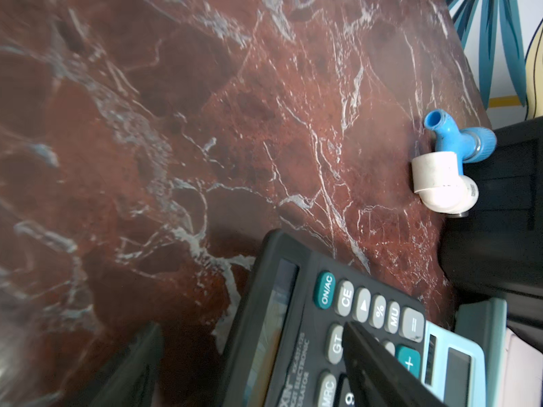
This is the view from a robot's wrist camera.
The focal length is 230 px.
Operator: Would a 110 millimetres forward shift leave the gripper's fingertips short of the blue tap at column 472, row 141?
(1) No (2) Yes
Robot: 2
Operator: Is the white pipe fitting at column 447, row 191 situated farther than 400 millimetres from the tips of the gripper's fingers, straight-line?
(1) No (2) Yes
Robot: 1
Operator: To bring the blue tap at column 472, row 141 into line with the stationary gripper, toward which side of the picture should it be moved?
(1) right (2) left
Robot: 2
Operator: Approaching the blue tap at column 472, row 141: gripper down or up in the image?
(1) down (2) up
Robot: 2
